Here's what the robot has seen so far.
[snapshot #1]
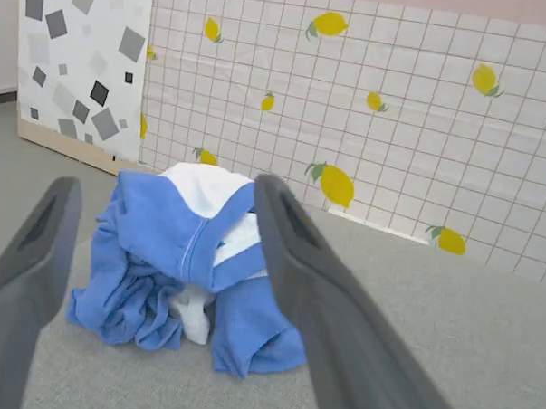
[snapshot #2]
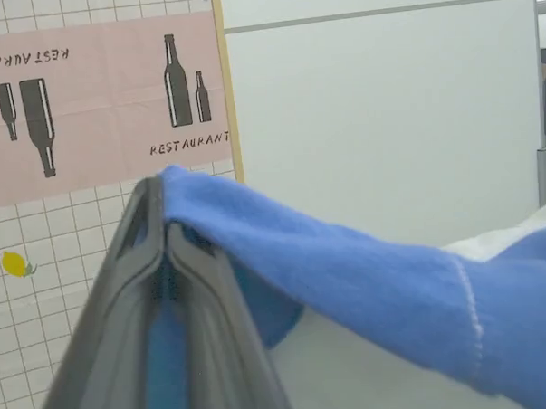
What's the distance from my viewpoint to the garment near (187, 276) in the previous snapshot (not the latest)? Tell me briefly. 30.9 cm.
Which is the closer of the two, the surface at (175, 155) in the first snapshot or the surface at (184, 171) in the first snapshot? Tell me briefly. The surface at (184, 171) in the first snapshot, I think.
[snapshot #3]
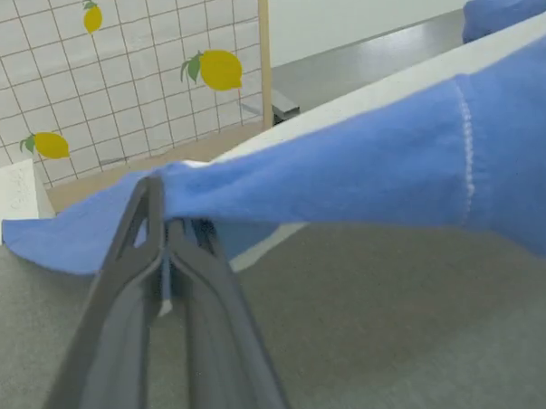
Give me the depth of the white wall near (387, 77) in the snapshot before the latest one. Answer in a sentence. I'd say 130.9 cm.
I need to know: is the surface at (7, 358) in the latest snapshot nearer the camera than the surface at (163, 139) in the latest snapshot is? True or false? true
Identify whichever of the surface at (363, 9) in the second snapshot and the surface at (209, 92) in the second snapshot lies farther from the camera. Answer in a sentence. The surface at (363, 9) in the second snapshot lies farther out.
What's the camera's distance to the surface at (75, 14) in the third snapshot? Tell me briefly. Roughly 59.5 cm from the viewpoint.
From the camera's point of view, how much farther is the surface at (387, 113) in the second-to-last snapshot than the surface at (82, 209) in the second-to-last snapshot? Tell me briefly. Looks like 55.5 cm.
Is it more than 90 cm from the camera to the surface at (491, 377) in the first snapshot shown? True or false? false
